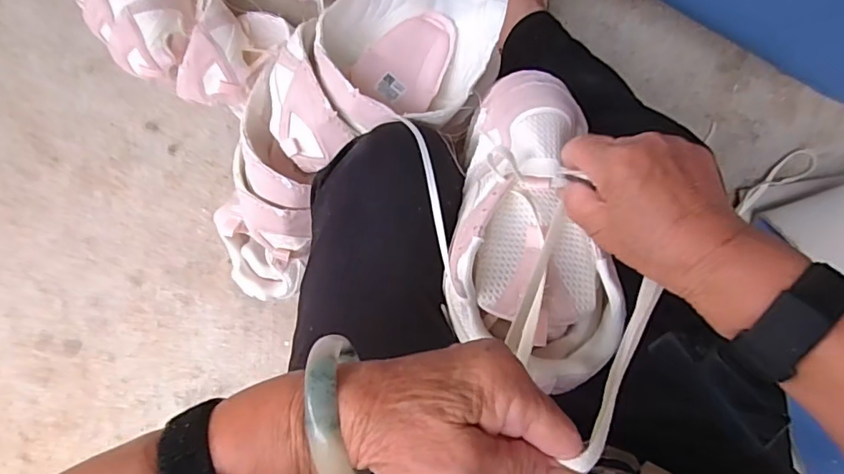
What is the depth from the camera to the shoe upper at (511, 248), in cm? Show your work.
Edge pixels: (499, 79), (565, 393)
Physical size across the line of sight ~ 22.8 cm
Size in pixels = sqrt((565 - 499)**2 + (393 - 79)**2) = 321 px
Focal length ~ 540 px
Distance = focal length * physical size / size in pixels = 540 * 22.8 / 321 = 38.4 cm
